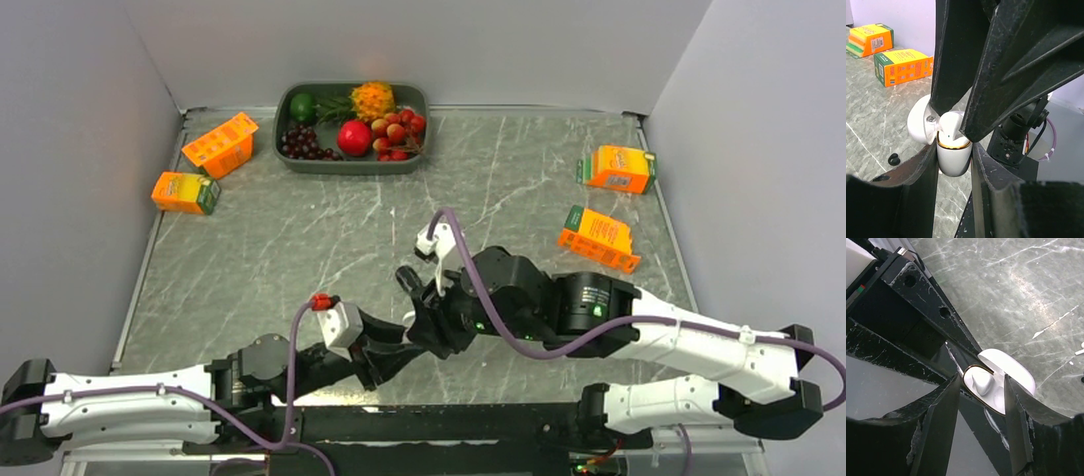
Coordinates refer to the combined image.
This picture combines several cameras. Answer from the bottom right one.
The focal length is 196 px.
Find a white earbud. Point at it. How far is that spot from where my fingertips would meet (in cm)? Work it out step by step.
Where the fingertips would meet: pixel (980, 380), depth ≈ 14.9 cm
White earbud: pixel (985, 382), depth ≈ 15.0 cm
Forward = object depth - fingertip depth = 15.0 - 14.9 = 0.1 cm
Right of the fingertips ≈ 0.3 cm
Down from the fingertips ≈ 0.2 cm
Straight-line distance = √(forward² + right² + down²) = √(0.1² + 0.3² + 0.2²) = 0.4 cm
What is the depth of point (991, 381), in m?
0.15
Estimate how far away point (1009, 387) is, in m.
0.12
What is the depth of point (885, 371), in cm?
49.7
